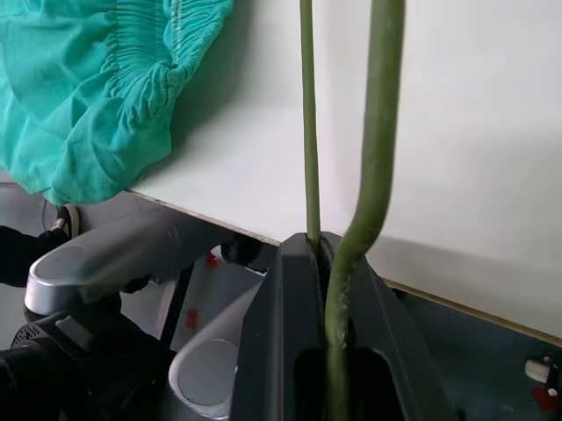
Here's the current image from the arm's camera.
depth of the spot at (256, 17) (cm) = 15.0
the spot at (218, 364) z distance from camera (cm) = 27.8
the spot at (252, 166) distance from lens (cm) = 16.0
